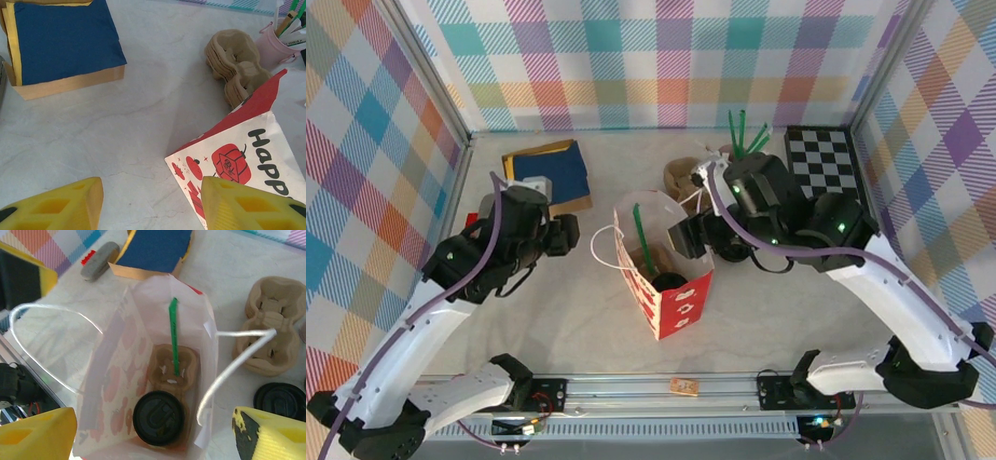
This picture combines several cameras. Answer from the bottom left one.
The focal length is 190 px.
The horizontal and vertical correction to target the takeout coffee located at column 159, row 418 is 0.4in to the right and 6.8in down.
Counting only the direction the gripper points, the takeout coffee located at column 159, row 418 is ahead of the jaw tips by 6.2in.
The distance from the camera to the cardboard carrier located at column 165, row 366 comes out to 18.2in.
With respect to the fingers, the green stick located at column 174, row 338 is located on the right.
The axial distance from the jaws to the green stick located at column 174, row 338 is 9.9in.
